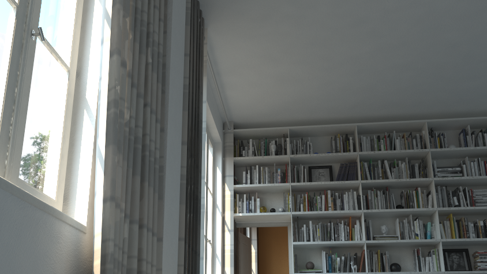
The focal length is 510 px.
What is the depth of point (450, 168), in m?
6.275
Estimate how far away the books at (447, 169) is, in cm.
627.5
